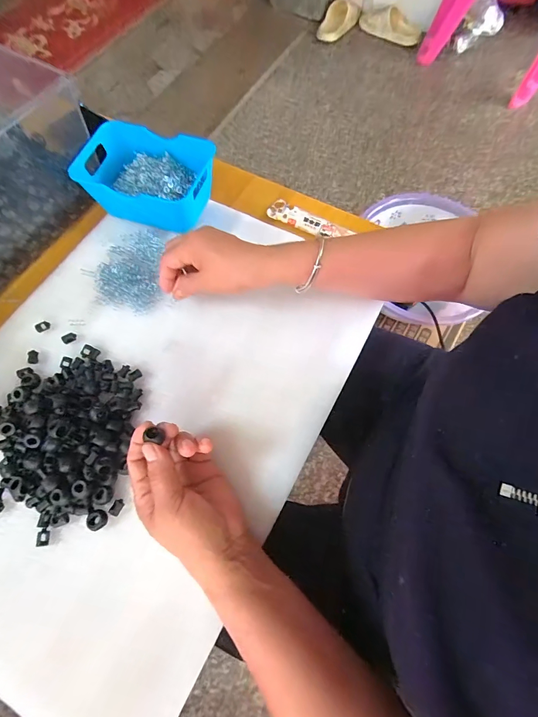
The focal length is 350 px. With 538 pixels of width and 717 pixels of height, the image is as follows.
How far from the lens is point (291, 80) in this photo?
1.348 metres

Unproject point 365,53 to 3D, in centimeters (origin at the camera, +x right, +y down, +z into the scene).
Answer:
(39.6, -124.8, 141.9)

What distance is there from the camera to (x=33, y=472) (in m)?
0.322

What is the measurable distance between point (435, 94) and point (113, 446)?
179.3 centimetres

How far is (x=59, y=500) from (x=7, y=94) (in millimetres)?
1299

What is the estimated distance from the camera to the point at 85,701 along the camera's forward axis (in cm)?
26.9

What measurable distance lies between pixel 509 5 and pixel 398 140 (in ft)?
2.643

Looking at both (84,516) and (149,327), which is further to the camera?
(149,327)

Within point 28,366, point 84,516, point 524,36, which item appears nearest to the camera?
point 84,516

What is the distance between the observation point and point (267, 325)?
40.1 cm

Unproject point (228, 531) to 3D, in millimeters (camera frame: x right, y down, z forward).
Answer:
(-34, 146, 293)

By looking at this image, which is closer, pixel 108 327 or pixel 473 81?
pixel 108 327

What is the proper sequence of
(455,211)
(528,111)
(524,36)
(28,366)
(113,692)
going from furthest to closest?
(524,36) > (528,111) > (455,211) > (28,366) > (113,692)

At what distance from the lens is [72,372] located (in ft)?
1.233

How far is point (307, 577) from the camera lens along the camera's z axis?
0.360 m

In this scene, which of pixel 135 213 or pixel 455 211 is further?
pixel 455 211

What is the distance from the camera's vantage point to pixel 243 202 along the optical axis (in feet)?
1.691

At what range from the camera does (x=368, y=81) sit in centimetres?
141.4

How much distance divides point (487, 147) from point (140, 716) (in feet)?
5.399

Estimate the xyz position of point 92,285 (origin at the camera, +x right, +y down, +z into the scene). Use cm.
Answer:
(-21.3, -8.8, 42.0)

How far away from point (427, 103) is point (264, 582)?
171.4 centimetres

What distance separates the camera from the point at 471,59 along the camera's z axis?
4.713ft

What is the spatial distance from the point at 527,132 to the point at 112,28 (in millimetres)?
1713
